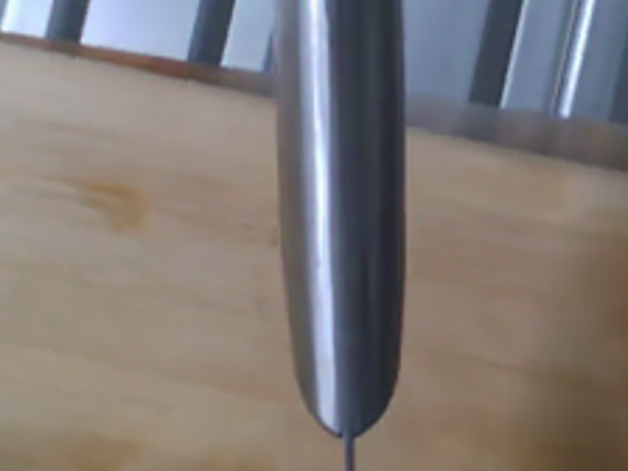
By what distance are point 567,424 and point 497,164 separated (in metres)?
0.07

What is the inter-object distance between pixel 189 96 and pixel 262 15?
0.124 feet

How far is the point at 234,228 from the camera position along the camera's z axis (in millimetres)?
337

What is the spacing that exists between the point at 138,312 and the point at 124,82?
0.201ft

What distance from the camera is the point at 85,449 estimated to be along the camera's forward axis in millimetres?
335

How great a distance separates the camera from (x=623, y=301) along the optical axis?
334 mm

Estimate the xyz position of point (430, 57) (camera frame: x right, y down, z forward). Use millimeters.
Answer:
(33, -50, 358)

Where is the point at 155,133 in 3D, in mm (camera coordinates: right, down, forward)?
(-42, -27, 339)

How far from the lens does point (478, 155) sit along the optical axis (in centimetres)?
33.7

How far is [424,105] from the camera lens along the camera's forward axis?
1.172ft

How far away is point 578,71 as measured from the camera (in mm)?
357

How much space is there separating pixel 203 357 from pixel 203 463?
0.03 meters

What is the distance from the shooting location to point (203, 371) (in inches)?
13.20

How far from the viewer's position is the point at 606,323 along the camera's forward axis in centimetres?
33.3

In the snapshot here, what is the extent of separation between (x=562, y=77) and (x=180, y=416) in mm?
142

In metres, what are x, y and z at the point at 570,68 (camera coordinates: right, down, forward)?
(0.073, -0.047, 0.357)

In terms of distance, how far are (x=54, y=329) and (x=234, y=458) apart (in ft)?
0.19

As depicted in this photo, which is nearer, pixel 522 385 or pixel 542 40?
pixel 522 385

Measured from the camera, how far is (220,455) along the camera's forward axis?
13.15 inches
